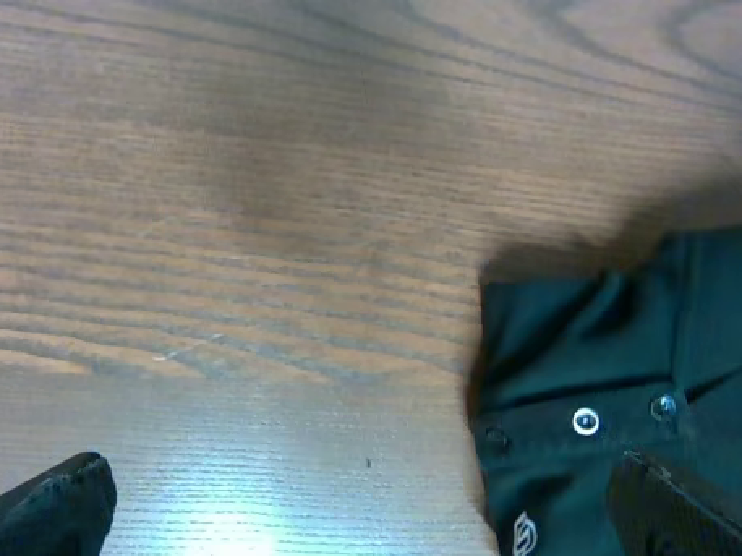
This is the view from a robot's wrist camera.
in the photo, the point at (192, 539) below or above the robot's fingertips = below
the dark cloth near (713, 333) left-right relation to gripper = right
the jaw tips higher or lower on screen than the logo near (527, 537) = higher
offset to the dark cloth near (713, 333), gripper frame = right: 19.4 centimeters, down: 7.6 centimeters, forward: 18.0 centimeters
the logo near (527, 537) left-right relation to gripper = right
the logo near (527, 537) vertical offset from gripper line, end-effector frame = down: 16.6 centimeters
